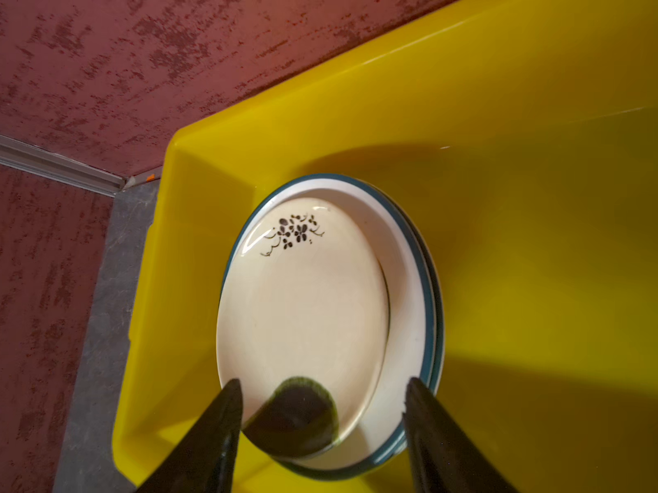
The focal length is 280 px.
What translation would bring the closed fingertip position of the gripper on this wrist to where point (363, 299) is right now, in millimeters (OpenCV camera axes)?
(24, -21, 62)

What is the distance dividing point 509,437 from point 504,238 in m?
0.11

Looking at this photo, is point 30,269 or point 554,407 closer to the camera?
point 554,407

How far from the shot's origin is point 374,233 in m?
0.17

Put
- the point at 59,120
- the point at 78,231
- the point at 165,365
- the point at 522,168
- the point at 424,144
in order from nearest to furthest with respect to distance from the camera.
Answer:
1. the point at 522,168
2. the point at 424,144
3. the point at 165,365
4. the point at 59,120
5. the point at 78,231

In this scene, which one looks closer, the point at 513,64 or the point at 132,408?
the point at 513,64

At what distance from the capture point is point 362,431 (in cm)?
14.9

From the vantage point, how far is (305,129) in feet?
0.65

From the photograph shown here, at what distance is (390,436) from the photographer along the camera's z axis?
14.0cm

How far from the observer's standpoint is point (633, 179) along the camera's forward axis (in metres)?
0.15

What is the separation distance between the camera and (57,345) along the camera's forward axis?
500 millimetres

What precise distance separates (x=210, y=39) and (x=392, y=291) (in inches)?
9.81

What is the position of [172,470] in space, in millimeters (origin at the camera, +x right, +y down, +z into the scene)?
(-34, 45, 59)

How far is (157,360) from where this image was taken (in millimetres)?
216

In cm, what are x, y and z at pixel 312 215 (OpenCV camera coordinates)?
(-1.2, -2.0, 18.8)

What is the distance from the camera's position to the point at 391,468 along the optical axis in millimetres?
181

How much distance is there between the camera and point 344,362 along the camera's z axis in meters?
0.16

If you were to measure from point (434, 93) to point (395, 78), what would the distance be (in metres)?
0.02

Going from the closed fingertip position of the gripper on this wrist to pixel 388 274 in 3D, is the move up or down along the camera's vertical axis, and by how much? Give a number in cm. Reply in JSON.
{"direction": "up", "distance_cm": 3.4}

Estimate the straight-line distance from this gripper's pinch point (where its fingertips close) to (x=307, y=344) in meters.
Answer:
0.09

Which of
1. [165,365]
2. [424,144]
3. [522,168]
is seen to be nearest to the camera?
[522,168]

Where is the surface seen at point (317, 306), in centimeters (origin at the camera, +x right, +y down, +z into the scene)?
(-0.8, 3.6, 18.1)

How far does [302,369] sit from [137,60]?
30.7cm

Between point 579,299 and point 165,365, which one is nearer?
point 579,299

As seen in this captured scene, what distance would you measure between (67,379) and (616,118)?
0.80 meters

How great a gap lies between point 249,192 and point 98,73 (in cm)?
19.6

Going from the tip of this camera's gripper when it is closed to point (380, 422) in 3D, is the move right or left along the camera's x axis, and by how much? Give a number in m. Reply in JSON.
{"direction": "right", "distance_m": 0.031}
